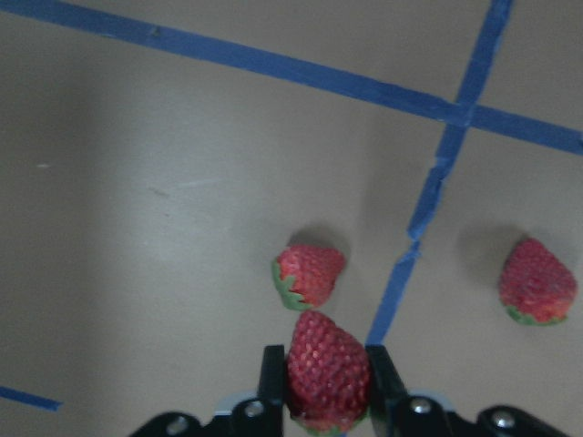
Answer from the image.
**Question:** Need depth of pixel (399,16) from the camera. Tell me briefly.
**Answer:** Approximately 17.3 centimeters.

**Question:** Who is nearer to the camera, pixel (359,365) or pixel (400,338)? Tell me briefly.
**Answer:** Closer: pixel (359,365)

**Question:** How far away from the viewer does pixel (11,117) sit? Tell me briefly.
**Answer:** 20.3 centimeters, roughly.

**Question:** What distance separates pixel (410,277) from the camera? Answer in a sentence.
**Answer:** I'd estimate 21.7 centimeters.

